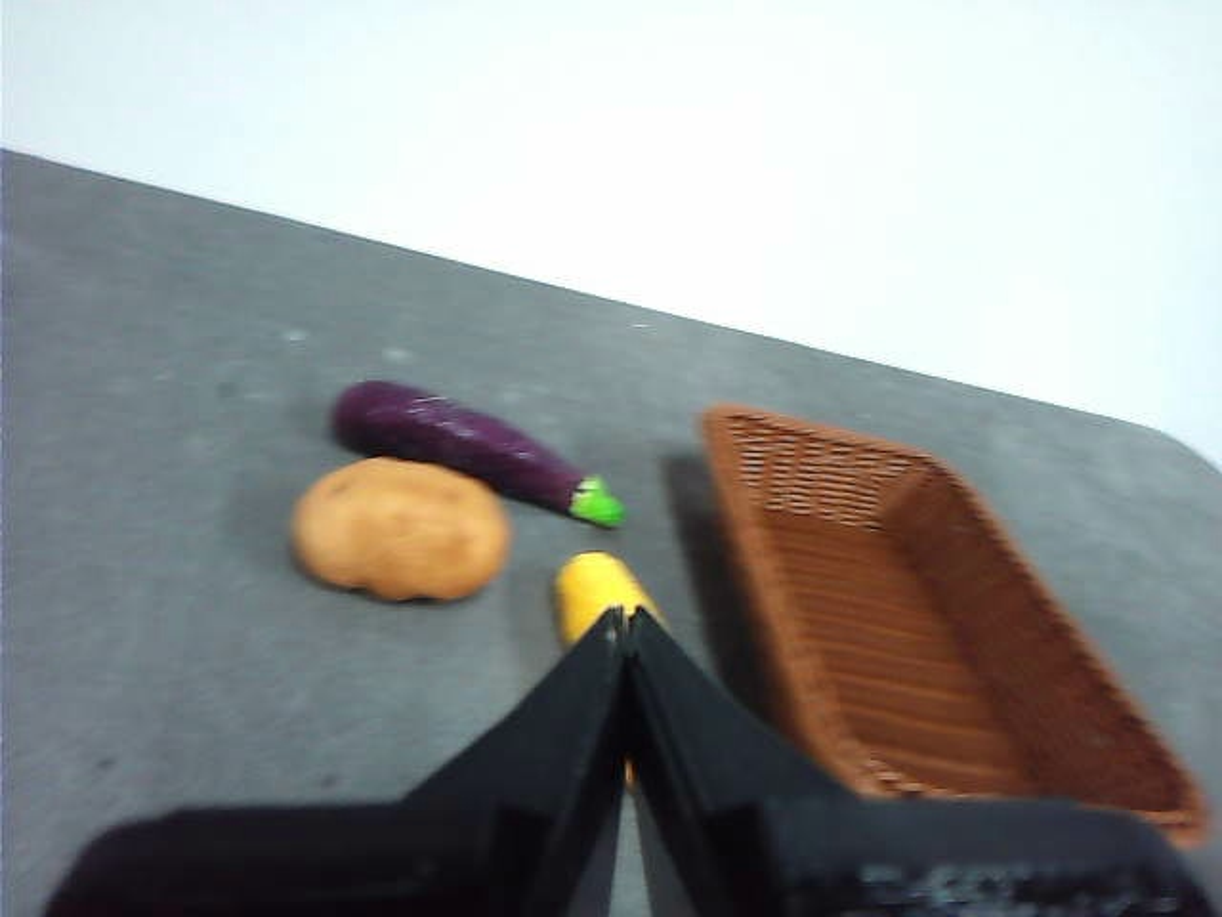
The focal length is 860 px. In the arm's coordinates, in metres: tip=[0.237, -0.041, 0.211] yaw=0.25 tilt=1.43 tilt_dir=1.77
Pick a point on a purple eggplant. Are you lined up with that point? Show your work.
Purple eggplant: pixel (384, 419)
Where the gripper would land if lowered straight down: below the image
Gap right in the image ≈ -0.081 m
Gap up in the image ≈ 0.317 m
Image right, in the arm's axes = (cos(yaw), sin(yaw)) = (cos(0.25), sin(0.25)) = (0.969, 0.247)
Image up, in the arm's axes = (-sin(yaw), cos(yaw)) = (-0.247, 0.969)
Move = gap right * image right + gap up * image up = -0.081 * (0.969, 0.247) + 0.317 * (-0.247, 0.969) = (-0.157, 0.287) m
Target = tip + move = (0.237, -0.041) + (-0.157, 0.287) = (0.080, 0.246) m
Distance to move = sqrt((-0.157)^2 + 0.287^2) = 0.327 m
Lined up (within 0.02 m)? 0.327 >= 0.02, so no
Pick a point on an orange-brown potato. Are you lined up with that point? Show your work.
Orange-brown potato: pixel (388, 526)
Where the gripper would land if lowered straight down: below the image
Gap right in the image ≈ -0.056 m
Gap up in the image ≈ 0.205 m
Image right, in the arm's axes = (cos(yaw), sin(yaw)) = (cos(0.25), sin(0.25)) = (0.969, 0.247)
Image up, in the arm's axes = (-sin(yaw), cos(yaw)) = (-0.247, 0.969)
Move = gap right * image right + gap up * image up = -0.056 * (0.969, 0.247) + 0.205 * (-0.247, 0.969) = (-0.105, 0.185) m
Target = tip + move = (0.237, -0.041) + (-0.105, 0.185) = (0.132, 0.144) m
Distance to move = sqrt((-0.105)^2 + 0.185^2) = 0.213 m
Lined up (within 0.02 m)? 0.213 >= 0.02, so no
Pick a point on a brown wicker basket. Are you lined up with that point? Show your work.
Brown wicker basket: pixel (930, 669)
Where the gripper would land if lowered straight down: below the image
Gap right in the image ≈ 0.246 m
Gap up in the image ≈ 0.267 m
Image right, in the arm's axes = (cos(yaw), sin(yaw)) = (cos(0.25), sin(0.25)) = (0.969, 0.247)
Image up, in the arm's axes = (-sin(yaw), cos(yaw)) = (-0.247, 0.969)
Move = gap right * image right + gap up * image up = 0.246 * (0.969, 0.247) + 0.267 * (-0.247, 0.969) = (0.172, 0.319) m
Target = tip + move = (0.237, -0.041) + (0.172, 0.319) = (0.409, 0.278) m
Distance to move = sqrt(0.172^2 + 0.319^2) = 0.362 m
Lined up (within 0.02 m)? 0.362 >= 0.02, so no
